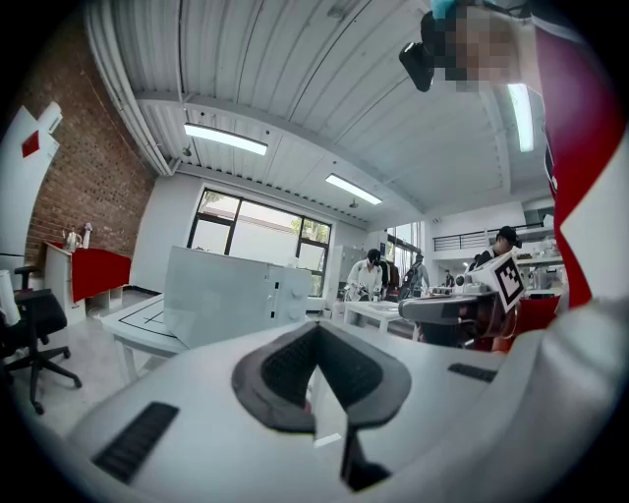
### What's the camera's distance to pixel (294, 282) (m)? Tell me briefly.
0.49 meters, roughly.

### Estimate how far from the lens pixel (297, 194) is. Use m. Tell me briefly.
Maybe 3.57 meters.

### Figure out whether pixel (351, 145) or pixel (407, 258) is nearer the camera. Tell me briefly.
Pixel (351, 145) sits closer.

